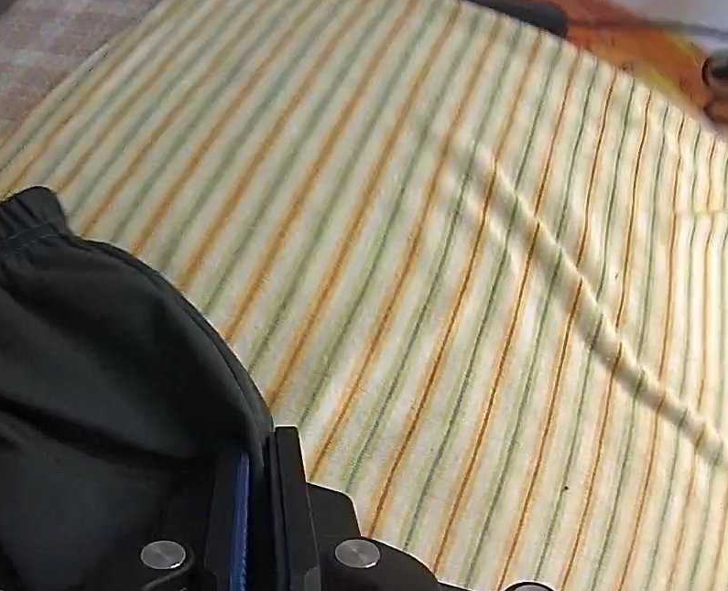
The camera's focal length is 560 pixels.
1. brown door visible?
No.
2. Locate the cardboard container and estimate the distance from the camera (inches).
I can't find the cardboard container in this picture.
3. At which pixel can you see the striped cover, and how far away, in inches?
499,277, 6.8 in
